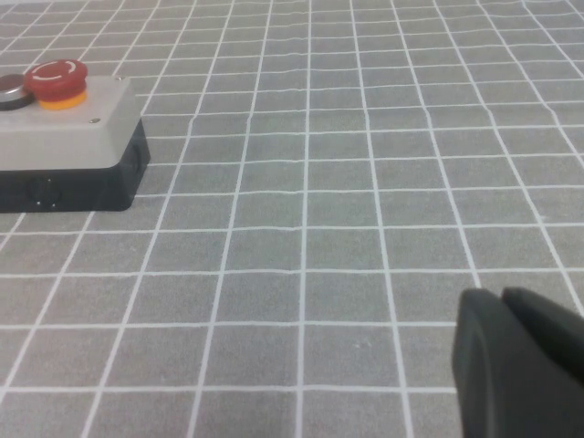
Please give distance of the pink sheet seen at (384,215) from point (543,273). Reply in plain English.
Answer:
I can't spot any pink sheet.
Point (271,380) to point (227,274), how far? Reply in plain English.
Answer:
Around 0.078 m, point to point.
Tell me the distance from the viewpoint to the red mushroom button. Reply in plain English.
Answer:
About 0.338 m.
